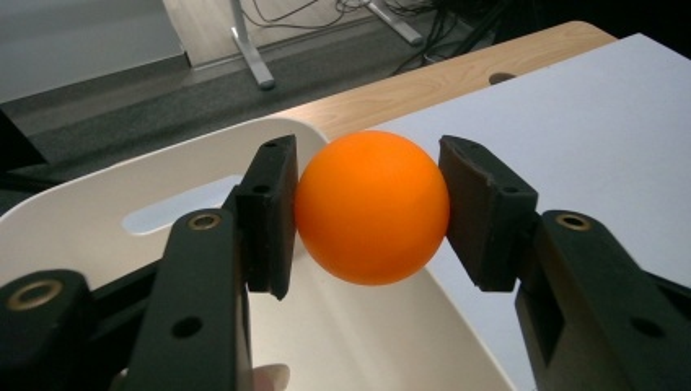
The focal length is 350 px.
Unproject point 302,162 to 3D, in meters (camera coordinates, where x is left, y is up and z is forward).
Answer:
(0.027, 0.022, 0.232)

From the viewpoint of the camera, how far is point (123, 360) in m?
0.069

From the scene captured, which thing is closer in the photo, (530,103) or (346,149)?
(346,149)

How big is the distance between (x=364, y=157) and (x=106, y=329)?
0.071 meters

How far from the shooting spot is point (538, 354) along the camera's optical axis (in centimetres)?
7.3

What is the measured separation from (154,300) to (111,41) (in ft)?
5.999

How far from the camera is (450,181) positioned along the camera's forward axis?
0.107 meters

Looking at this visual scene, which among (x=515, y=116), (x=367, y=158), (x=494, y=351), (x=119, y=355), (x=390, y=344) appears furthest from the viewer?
(x=515, y=116)

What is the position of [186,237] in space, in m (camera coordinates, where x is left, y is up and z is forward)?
(0.032, -0.009, 0.071)

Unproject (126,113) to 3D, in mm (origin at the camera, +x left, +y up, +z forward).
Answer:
(906, 340, 1459)

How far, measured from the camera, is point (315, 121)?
1.535 feet

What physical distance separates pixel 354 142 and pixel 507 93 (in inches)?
17.44

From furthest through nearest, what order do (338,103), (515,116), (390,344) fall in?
(338,103), (515,116), (390,344)

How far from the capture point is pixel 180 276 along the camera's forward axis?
0.062 metres

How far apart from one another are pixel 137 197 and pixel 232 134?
69 millimetres

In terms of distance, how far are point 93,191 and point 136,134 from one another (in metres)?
1.388

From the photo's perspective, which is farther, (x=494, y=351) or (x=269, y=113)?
(x=269, y=113)

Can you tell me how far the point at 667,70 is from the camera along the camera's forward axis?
50.3 cm

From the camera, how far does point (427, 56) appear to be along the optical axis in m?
1.729

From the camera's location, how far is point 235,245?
0.233 feet

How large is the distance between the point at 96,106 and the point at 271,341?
163.1 centimetres

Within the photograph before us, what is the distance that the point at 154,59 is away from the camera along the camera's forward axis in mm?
1590

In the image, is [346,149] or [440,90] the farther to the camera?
[440,90]
